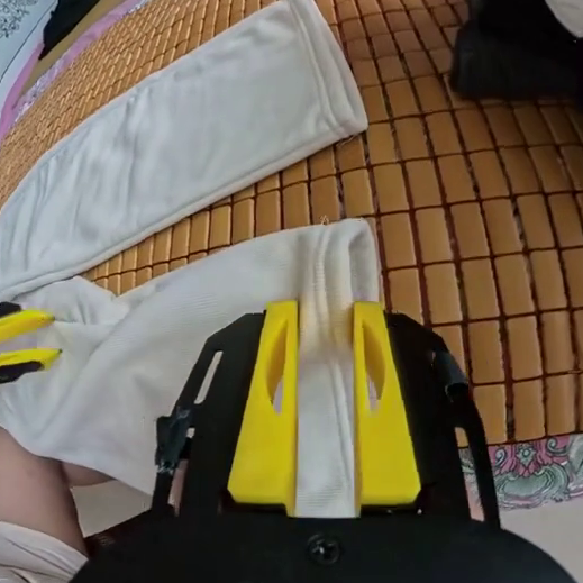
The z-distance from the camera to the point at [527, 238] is 17 centimetres.
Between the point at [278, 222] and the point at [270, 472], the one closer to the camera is the point at [270, 472].
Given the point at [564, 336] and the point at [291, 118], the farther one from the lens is the point at [291, 118].
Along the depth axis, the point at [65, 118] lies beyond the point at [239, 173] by 24 centimetres.
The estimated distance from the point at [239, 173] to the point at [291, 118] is 6 centimetres.
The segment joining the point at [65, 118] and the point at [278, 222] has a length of 59 centimetres.
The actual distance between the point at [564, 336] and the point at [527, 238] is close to 7 centimetres.
